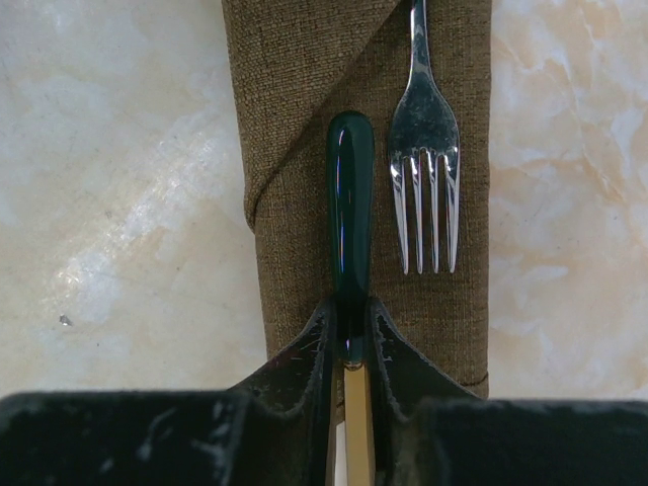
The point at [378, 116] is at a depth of 13 centimetres.
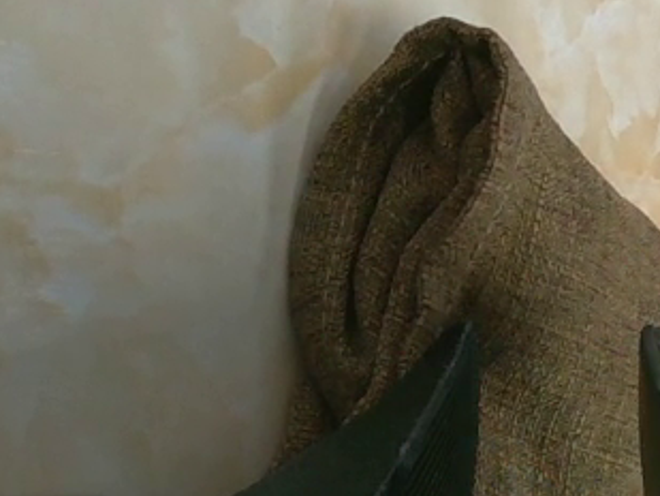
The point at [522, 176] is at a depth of 15 centimetres.
